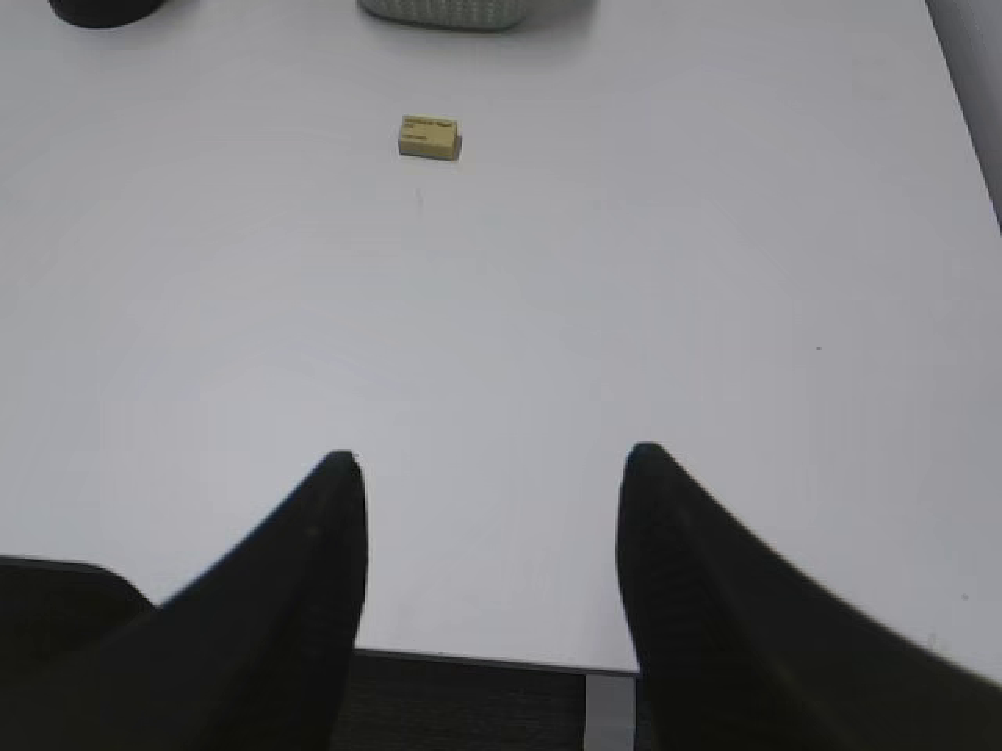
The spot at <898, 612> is 0.000 metres above the table.
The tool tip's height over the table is 0.208 metres.
